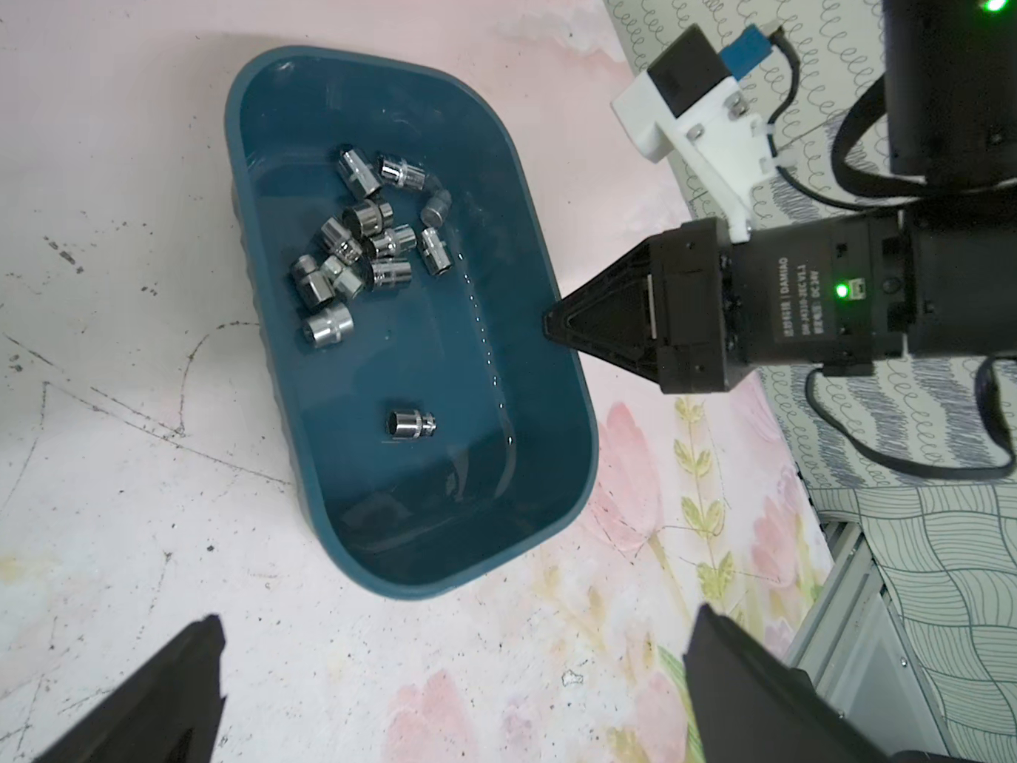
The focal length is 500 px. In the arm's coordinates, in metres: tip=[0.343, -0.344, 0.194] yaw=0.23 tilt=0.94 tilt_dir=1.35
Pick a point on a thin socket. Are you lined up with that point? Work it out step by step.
Thin socket: pixel (407, 422)
Spot straight below the gripper: (270, 596)
Offset right in the picture: about 0.062 m
Offset up in the picture: about 0.083 m
Picture right, in the arm's axes = (cos(yaw), sin(yaw)) = (cos(0.23), sin(0.23)) = (0.974, 0.228)
Picture up, in the arm's axes = (-sin(yaw), cos(yaw)) = (-0.228, 0.974)
Move = offset right * picture right + offset up * picture up = 0.062 * (0.974, 0.228) + 0.083 * (-0.228, 0.974) = (0.041, 0.095) m
New position = tip + move = (0.343, -0.344) + (0.041, 0.095) = (0.384, -0.249) m
Length of the move = sqrt(0.041^2 + 0.095^2) = 0.103 m
Lined up (within 0.02 m)? 0.103 >= 0.02, so no
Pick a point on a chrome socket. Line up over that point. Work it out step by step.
Chrome socket: pixel (313, 283)
Spot straight below the gripper: (270, 596)
Offset right in the picture: about 0.001 m
Offset up in the picture: about 0.146 m
Picture right, in the arm's axes = (cos(yaw), sin(yaw)) = (cos(0.23), sin(0.23)) = (0.974, 0.228)
Picture up, in the arm's axes = (-sin(yaw), cos(yaw)) = (-0.228, 0.974)
Move = offset right * picture right + offset up * picture up = 0.001 * (0.974, 0.228) + 0.146 * (-0.228, 0.974) = (-0.032, 0.142) m
New position = tip + move = (0.343, -0.344) + (-0.032, 0.142) = (0.311, -0.202) m
Length of the move = sqrt((-0.032)^2 + 0.142^2) = 0.146 m
Lined up to begin with (within 0.02 m)? 0.146 >= 0.02, so no
